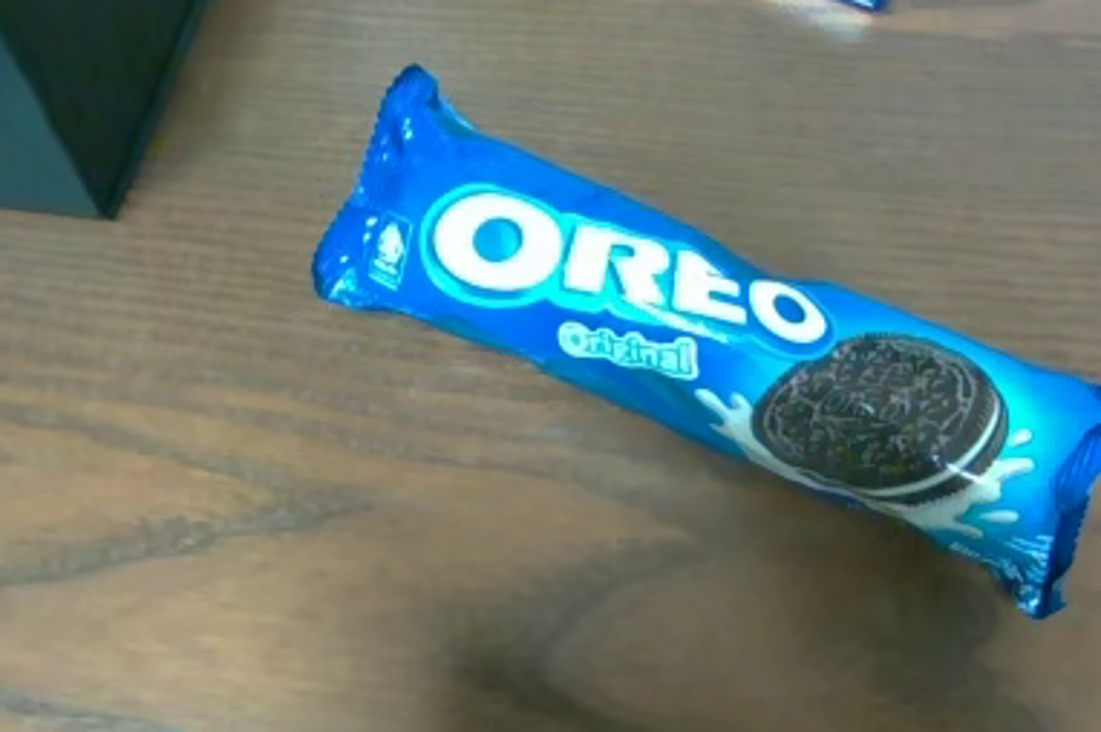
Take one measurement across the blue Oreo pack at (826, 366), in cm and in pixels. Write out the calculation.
Real size ≈ 17.0 cm
Endpoints: (364, 160), (1093, 485)
Apparent size = √((1093 − 364)² + (485 − 160)²) = 798 px
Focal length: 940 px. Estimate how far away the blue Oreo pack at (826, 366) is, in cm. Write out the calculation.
Depth = focal length × real size / apparent size = 940 × 17.0 / 798 = 20.0 cm
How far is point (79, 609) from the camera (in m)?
0.21
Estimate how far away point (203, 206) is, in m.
0.26
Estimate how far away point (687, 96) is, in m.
0.27
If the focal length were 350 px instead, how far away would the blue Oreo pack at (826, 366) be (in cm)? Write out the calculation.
Depth = focal length × real size / apparent size = 350 × 17.0 / 798 = 7.5 cm
